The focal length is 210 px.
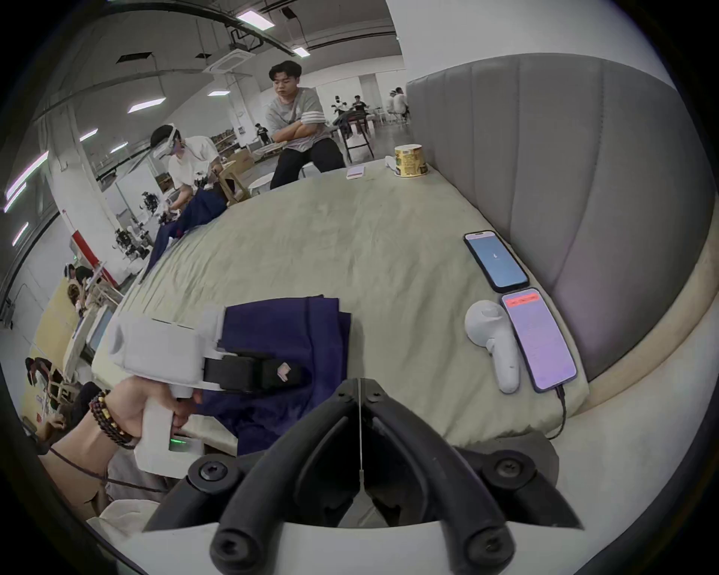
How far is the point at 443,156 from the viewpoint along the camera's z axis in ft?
1.954

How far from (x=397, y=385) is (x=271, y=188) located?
1.474 m

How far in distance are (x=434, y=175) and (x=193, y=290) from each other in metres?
0.914

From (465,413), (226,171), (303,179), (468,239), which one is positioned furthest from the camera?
(226,171)

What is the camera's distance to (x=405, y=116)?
499.4cm

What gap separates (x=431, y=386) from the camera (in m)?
0.246

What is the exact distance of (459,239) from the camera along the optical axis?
41.9 centimetres

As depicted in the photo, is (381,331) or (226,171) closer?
(381,331)

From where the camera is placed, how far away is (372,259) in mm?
437

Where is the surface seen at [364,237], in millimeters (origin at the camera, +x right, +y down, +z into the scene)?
(12, -119, 494)

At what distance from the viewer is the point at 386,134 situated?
448.1 cm

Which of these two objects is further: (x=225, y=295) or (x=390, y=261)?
(x=225, y=295)

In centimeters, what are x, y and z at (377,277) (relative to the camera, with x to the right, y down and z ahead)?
(3.4, -2.0, 39.7)

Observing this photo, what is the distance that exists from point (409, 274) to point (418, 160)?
538 millimetres

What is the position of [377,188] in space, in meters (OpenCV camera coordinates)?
(0.061, -0.347, 0.689)

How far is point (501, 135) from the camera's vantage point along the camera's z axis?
0.263 metres

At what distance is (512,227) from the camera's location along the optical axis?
1.127 feet

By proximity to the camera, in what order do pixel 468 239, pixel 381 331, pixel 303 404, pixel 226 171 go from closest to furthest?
1. pixel 303 404
2. pixel 381 331
3. pixel 468 239
4. pixel 226 171

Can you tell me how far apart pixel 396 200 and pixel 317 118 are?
1.147 meters

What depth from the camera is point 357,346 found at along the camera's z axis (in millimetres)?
311

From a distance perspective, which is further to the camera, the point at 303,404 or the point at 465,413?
the point at 303,404

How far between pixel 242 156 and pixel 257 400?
8.276 metres

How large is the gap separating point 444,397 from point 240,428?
284 mm
